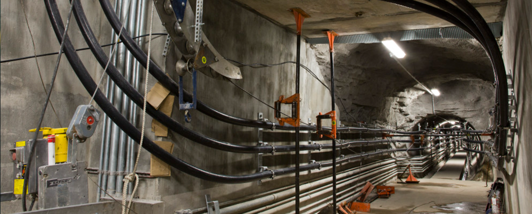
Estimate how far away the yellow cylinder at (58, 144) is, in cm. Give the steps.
Edges: (57, 128), (57, 163)
Physical span: about 22.8 cm
Span in the image = 163 - 128 = 35 px
Focal length: about 350 px
Depth = focal length * physical span / span in the image = 350 * 22.8 / 35 = 228.0 cm
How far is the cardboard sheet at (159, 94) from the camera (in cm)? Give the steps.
Edges: (164, 86), (149, 104)
Physical span: about 17.5 cm
Span in the image = sqrt((164 - 149)^2 + (104 - 86)^2) = 23 px
Depth = focal length * physical span / span in the image = 350 * 17.5 / 23 = 266.3 cm
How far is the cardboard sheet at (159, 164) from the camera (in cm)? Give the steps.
Edges: (163, 140), (159, 177)
Physical span: about 27.5 cm
Span in the image = sqrt((163 - 159)^2 + (177 - 140)^2) = 37 px
Depth = focal length * physical span / span in the image = 350 * 27.5 / 37 = 260.1 cm
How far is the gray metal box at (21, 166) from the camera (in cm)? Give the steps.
Edges: (28, 139), (28, 194)
Physical span: about 35.2 cm
Span in the image = 194 - 139 = 55 px
Depth = focal length * physical span / span in the image = 350 * 35.2 / 55 = 224.0 cm
